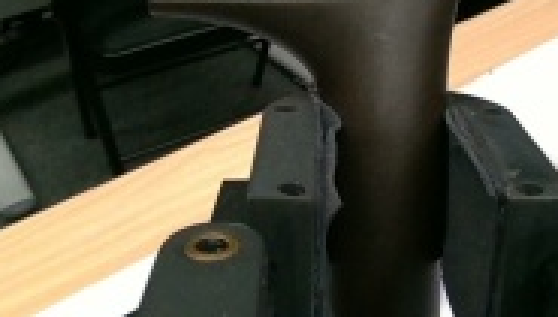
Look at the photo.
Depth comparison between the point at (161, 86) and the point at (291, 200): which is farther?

the point at (161, 86)

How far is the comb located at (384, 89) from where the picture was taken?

about 0.096 metres

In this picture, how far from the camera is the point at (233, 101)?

about 1.660 metres

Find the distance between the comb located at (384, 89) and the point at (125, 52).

about 1.003 metres

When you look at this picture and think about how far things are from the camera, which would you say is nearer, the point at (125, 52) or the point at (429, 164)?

the point at (429, 164)

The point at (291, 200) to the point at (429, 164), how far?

about 0.030 metres

